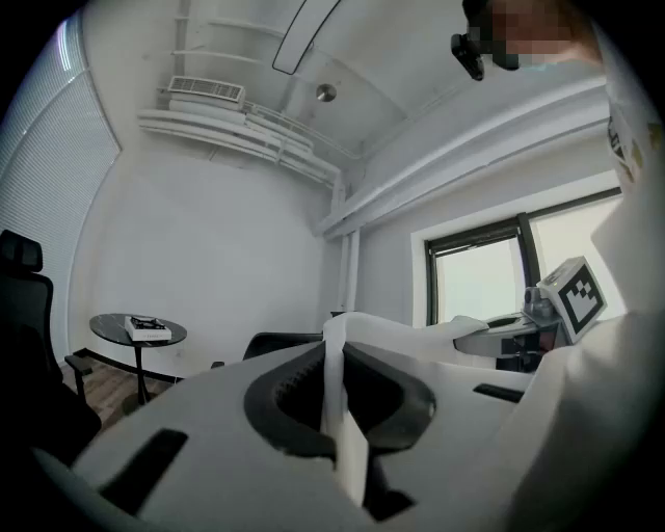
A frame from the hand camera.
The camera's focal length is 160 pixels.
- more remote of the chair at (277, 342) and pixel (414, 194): pixel (414, 194)
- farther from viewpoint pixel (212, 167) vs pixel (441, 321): pixel (212, 167)
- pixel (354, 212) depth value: 1.7 metres
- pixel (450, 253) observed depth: 1.3 metres
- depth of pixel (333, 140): 1.8 metres
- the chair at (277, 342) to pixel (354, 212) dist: 1.6 metres
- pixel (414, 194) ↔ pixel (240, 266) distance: 1.9 metres
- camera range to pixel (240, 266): 1.6 metres
